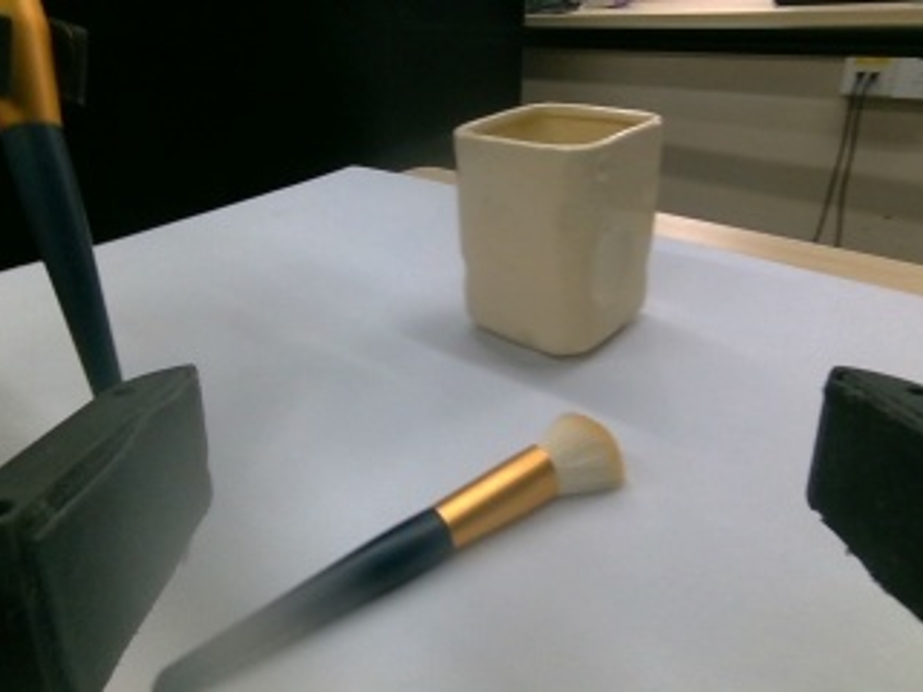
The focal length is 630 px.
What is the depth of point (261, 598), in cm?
21.3
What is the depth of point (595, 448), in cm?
23.4
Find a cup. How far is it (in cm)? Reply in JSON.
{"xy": [561, 220], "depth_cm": 27.6}
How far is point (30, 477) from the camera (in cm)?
6.1
